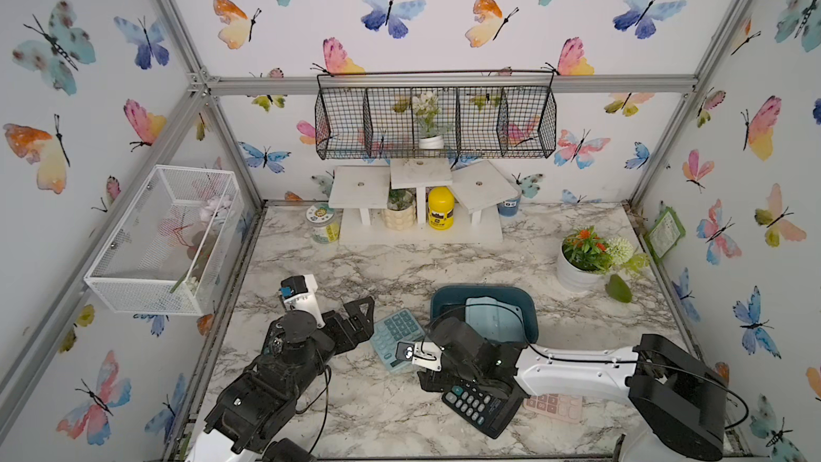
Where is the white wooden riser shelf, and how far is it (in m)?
(433, 202), 1.087 m
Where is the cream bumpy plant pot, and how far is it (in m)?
(401, 209), 1.130 m
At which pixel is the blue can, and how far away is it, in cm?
(509, 208), 117.4 cm
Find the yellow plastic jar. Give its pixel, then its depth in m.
(440, 199), 1.077 m
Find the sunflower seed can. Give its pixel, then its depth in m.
(326, 221), 1.080 m
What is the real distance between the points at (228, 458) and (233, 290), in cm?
71.5
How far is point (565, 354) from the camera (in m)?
0.57
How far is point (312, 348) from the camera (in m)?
0.54
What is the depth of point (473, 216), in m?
1.14
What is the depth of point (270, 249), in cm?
112.7
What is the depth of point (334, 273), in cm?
107.2
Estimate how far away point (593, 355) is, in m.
0.53
